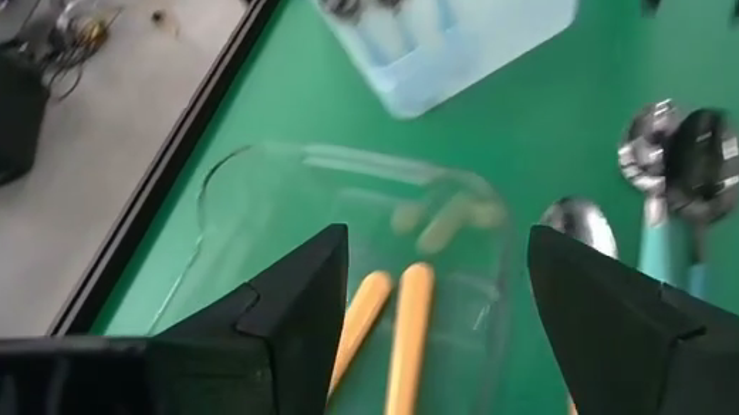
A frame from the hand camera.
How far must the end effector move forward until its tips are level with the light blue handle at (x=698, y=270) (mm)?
113 millimeters
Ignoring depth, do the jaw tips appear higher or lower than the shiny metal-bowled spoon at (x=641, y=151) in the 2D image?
lower
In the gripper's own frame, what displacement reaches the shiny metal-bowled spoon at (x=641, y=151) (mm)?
right: 137 millimeters, down: 33 millimeters, forward: 168 millimeters
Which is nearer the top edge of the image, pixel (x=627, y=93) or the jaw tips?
pixel (x=627, y=93)
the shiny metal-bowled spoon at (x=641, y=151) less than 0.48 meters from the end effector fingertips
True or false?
true
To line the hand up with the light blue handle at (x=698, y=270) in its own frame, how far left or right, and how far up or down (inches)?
right: 5.9 inches, down: 3.2 inches
